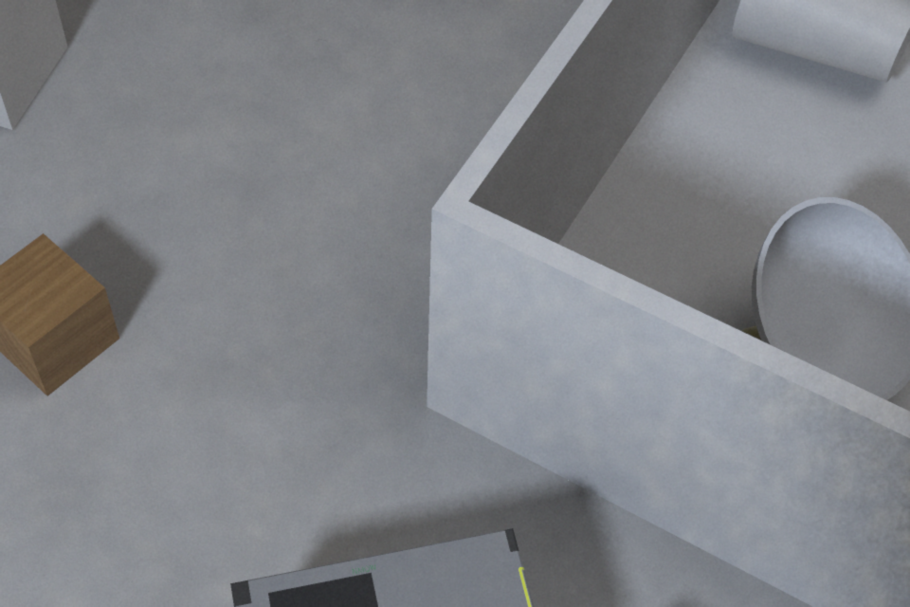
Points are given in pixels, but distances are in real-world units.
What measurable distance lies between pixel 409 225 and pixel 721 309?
17.6cm

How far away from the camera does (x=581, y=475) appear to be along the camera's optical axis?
0.764m

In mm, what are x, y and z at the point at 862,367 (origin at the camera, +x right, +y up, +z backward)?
(204, -32, -777)

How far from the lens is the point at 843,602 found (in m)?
0.723

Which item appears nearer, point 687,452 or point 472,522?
point 687,452

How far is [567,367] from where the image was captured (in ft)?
2.273

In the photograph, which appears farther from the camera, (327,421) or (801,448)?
(327,421)

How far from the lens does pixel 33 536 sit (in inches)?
29.53

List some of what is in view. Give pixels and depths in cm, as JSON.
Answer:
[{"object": "cube", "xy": [51, 315], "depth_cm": 76.2}]

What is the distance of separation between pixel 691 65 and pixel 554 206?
0.580 ft

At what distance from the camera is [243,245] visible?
847 mm

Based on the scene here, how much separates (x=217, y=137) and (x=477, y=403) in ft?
0.787

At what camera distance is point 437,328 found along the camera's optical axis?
728 millimetres

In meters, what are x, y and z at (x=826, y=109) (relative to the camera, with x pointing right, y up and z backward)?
(0.217, 0.113, -0.907)

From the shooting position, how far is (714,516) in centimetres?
72.5

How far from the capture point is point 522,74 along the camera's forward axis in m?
0.919

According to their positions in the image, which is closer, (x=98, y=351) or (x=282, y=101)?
(x=98, y=351)

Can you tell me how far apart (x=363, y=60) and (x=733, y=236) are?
24.3 centimetres
